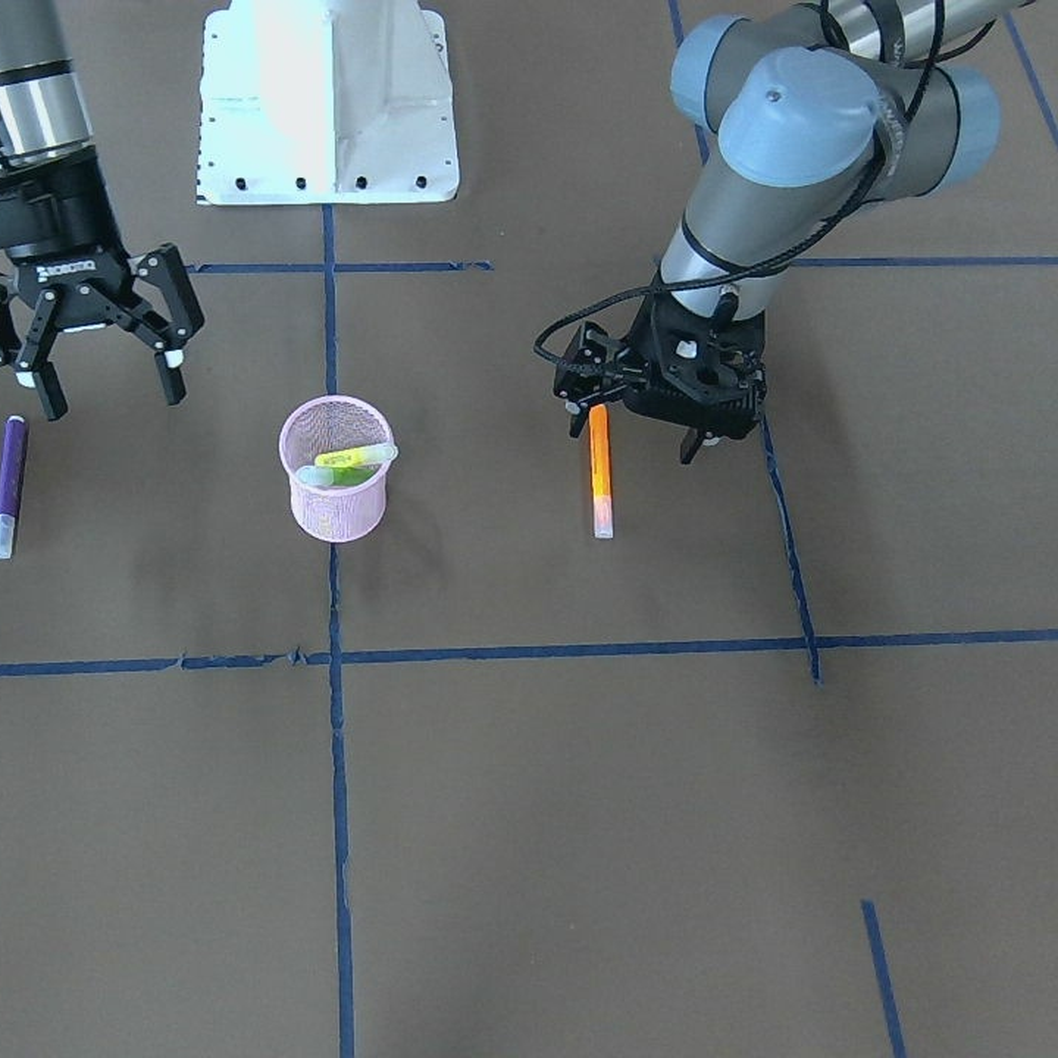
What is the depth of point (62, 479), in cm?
88.9
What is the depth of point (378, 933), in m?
0.749
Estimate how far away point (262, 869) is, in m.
0.763
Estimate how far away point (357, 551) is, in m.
0.874
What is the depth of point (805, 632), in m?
0.860
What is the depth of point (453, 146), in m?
1.055
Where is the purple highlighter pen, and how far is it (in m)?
(12, 468), 0.882 m
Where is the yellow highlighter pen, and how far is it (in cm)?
(351, 457), 83.4 cm
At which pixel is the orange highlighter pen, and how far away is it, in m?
(598, 415), 0.930 m
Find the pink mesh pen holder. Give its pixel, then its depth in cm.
(318, 426), 85.9 cm
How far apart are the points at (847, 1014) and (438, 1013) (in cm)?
29.4
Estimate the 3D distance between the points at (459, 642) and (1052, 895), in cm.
49.4
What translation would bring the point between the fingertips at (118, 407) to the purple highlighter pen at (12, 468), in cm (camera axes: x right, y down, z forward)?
-13.8, 3.1, 16.4
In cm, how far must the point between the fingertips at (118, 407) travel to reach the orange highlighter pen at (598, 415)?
43.6
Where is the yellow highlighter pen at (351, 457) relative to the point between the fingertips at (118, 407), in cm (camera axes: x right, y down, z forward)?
15.9, 2.6, 11.6
